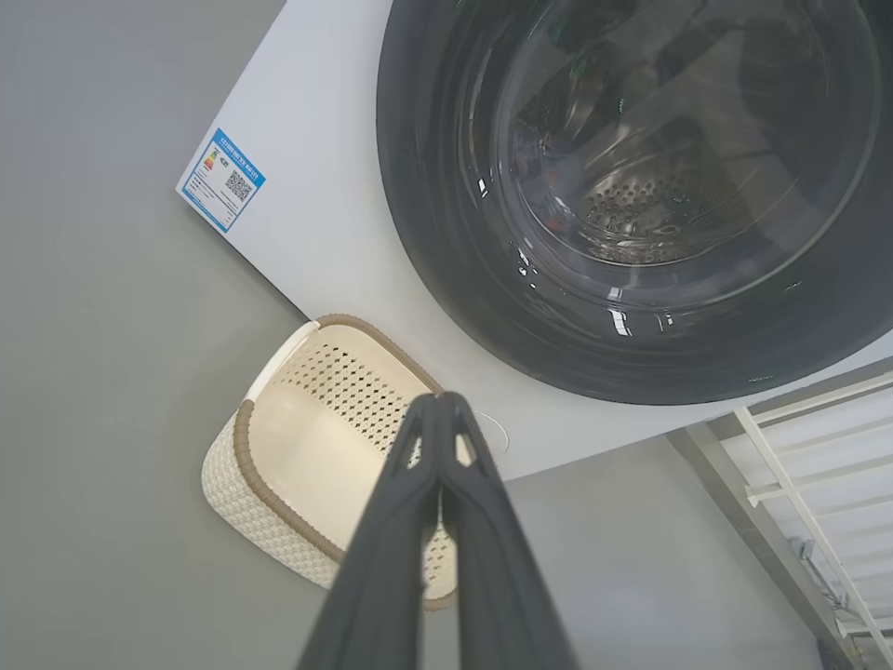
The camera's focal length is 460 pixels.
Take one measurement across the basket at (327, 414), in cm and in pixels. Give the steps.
True span ≈ 22.5 cm
Opposite edges: (254, 543), (375, 330)
Apparent span = √((375 − 254)² + (543 − 330)²) = 245 px
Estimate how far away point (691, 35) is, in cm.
33.0
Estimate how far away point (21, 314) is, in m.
0.377
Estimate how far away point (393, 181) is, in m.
0.402
